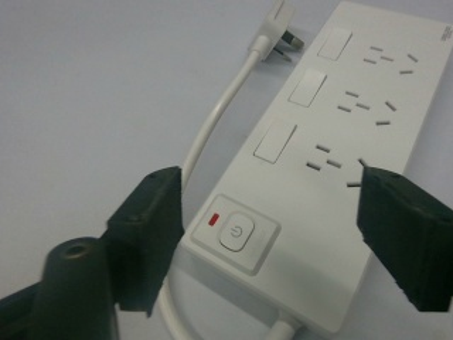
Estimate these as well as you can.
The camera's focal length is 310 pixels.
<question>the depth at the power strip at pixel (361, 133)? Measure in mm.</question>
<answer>The depth is 173 millimetres.</answer>
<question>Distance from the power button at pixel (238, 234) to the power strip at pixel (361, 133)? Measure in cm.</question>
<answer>8.9 centimetres</answer>
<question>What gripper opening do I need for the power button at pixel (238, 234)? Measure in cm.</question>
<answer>1.3 centimetres or so.</answer>
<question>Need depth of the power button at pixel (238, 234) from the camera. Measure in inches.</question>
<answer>About 5.9 inches from the camera.</answer>
